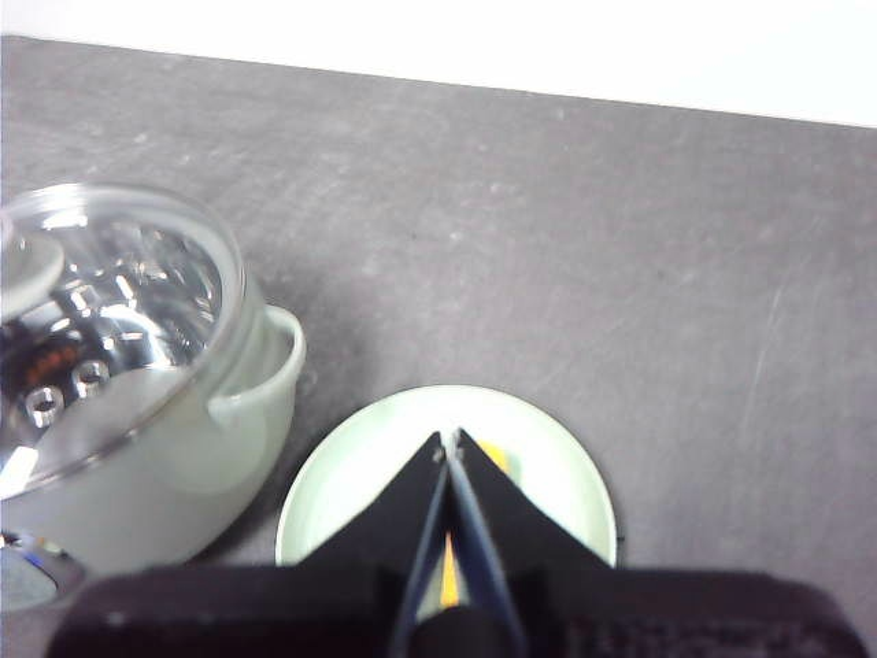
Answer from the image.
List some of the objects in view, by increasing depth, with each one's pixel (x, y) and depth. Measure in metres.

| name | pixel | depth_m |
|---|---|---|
| light green plate | [354, 464] | 0.422 |
| silver metal object | [43, 406] | 0.429 |
| silver metal object | [88, 377] | 0.456 |
| pot with glass lid | [147, 380] | 0.475 |

